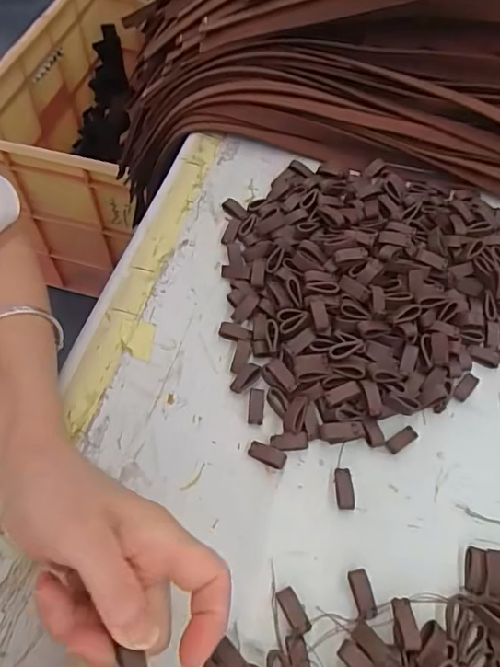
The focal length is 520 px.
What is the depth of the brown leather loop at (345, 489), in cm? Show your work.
Opposite edges: (341, 468), (346, 510)
Physical span ≈ 2.6 cm
Span in pixels = √((346 − 341)² + (510 − 468)²) = 42 px
Distance = focal length × physical span ÷ span in pixels = 520 × 2.6 ÷ 42 = 32.2 cm
